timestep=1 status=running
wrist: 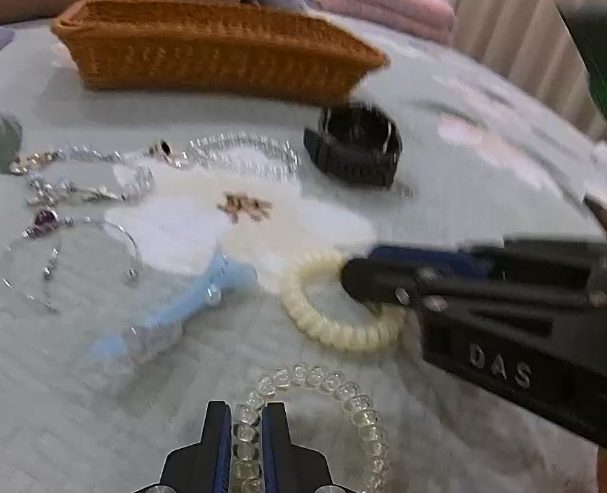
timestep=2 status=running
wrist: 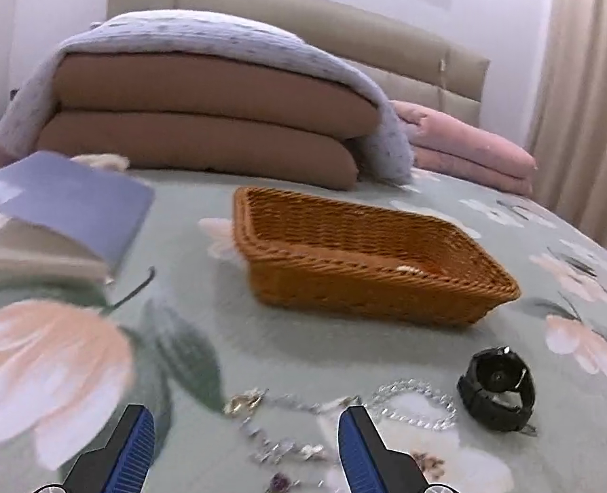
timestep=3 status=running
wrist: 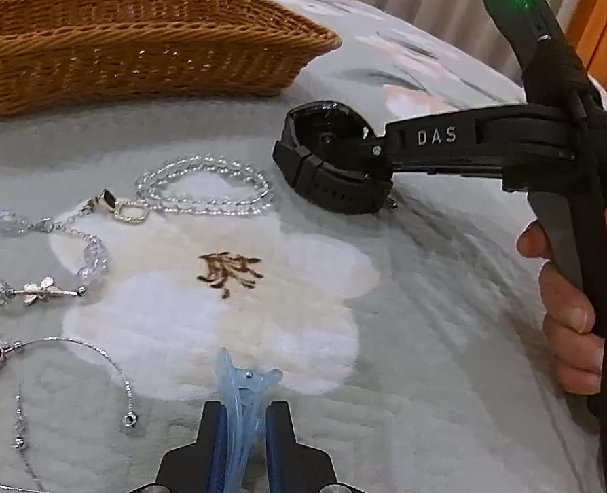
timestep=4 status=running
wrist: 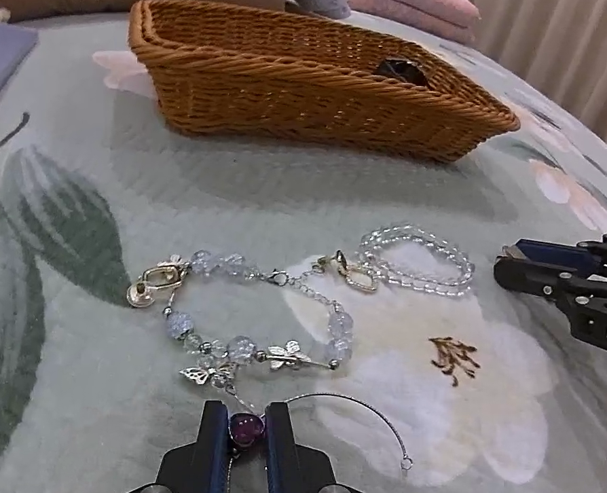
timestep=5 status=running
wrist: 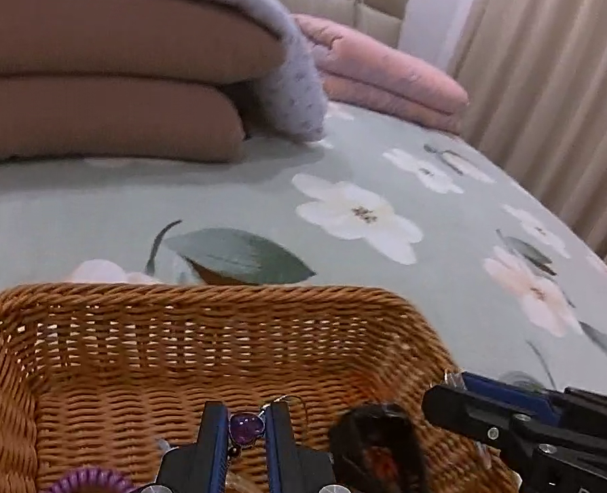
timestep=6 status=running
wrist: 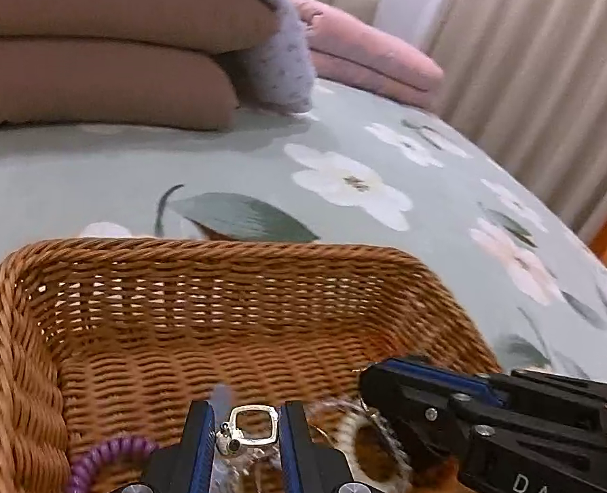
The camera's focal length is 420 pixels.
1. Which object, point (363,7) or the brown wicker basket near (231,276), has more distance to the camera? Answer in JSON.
{"result": "point (363,7)"}
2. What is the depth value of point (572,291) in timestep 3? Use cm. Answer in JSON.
{"result_cm": 16.1}
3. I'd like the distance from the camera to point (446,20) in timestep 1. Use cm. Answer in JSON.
{"result_cm": 147.0}
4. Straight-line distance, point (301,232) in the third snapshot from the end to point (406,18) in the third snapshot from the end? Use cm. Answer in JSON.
{"result_cm": 143.7}
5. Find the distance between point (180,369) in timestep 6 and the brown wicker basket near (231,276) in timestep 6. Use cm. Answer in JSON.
{"result_cm": 6.2}
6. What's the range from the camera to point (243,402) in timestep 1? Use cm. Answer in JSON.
{"result_cm": 13.3}
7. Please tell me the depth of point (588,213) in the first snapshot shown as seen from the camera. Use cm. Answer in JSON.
{"result_cm": 43.1}
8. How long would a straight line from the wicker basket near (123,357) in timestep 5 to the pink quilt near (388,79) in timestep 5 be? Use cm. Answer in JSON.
{"result_cm": 122.9}
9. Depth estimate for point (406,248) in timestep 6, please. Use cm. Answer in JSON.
{"result_cm": 48.3}
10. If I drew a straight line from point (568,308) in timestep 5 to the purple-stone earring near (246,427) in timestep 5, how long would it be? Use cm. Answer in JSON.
{"result_cm": 68.7}
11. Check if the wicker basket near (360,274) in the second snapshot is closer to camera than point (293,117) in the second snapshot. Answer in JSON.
{"result": true}
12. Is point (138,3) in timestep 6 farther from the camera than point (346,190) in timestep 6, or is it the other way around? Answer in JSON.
{"result": "point (346,190) in timestep 6"}
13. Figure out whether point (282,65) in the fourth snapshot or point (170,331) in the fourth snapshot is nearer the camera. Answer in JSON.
{"result": "point (170,331) in the fourth snapshot"}
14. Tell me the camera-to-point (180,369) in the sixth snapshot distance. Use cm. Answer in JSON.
{"result_cm": 21.8}
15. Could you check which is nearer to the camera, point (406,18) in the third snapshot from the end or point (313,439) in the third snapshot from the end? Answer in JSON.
{"result": "point (313,439) in the third snapshot from the end"}
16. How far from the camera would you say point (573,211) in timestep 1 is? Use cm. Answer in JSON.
{"result_cm": 40.6}
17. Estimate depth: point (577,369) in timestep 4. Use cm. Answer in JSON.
{"result_cm": 19.3}
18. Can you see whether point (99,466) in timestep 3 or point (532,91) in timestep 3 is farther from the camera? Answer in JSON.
{"result": "point (532,91) in timestep 3"}
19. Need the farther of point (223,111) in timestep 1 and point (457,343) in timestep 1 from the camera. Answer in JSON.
{"result": "point (223,111) in timestep 1"}
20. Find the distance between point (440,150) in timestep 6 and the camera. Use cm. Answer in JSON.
{"result_cm": 103.1}
